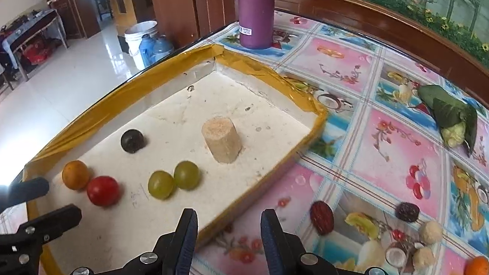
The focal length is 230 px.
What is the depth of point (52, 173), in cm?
22.1
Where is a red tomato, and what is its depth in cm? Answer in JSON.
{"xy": [102, 191], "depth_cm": 18.8}
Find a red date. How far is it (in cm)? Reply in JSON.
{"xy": [322, 217], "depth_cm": 17.1}
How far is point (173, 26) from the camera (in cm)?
139.8
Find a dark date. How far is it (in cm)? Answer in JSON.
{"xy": [407, 212], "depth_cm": 16.0}
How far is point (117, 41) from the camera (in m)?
2.391
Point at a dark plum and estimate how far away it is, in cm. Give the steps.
Location: (132, 141)
Endpoints: (121, 147), (143, 134)
Apparent span = sqrt((143 - 121)^2 + (147 - 134)^2) = 26 px
True span: about 2.7 cm
Depth = focal length * true span / apparent span = 230 * 2.7 / 26 = 23.9 cm
